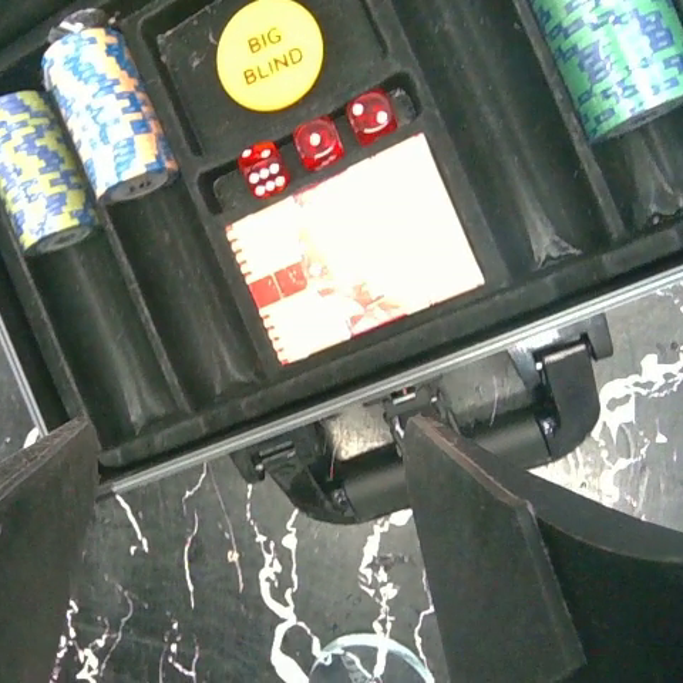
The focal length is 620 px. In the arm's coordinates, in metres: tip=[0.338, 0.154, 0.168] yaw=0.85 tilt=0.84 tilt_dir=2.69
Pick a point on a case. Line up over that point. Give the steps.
Case: pixel (604, 221)
Going straight down, the gripper lands at: (326, 374)
Error right in the picture ≈ 0.106 m
Error up in the picture ≈ 0.060 m
Picture right, in the arm's axes = (cos(yaw), sin(yaw)) = (cos(0.85), sin(0.85)) = (0.660, 0.751)
Picture up, in the arm's axes = (-sin(yaw), cos(yaw)) = (-0.751, 0.660)
Move = error right × picture right + error up × picture up = 0.106 × (0.660, 0.751) + 0.060 × (-0.751, 0.660) = (0.025, 0.119) m
Goal = tip + move = (0.338, 0.154) + (0.025, 0.119) = (0.363, 0.273) m
Length of the move = √(0.025² + 0.119²) = 0.122 m
Lined up before moving (within 0.02 m)? 0.122 ≥ 0.02, so no
